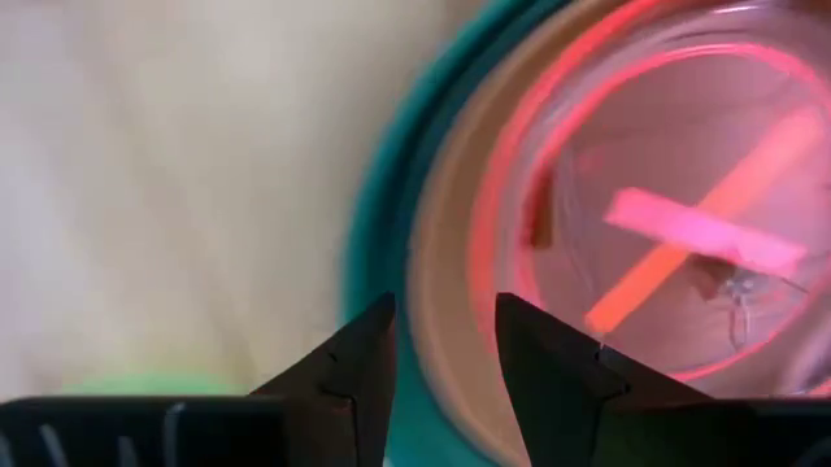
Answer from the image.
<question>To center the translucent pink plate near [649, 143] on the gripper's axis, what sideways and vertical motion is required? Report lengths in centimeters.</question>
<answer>7.3cm right, 3.4cm up</answer>
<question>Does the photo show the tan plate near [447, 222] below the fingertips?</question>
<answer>No</answer>
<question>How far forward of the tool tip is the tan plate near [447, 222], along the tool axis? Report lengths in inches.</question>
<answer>1.9in</answer>
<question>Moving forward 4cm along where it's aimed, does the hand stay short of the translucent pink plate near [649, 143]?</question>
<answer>Yes</answer>
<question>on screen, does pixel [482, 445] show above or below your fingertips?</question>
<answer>Below</answer>
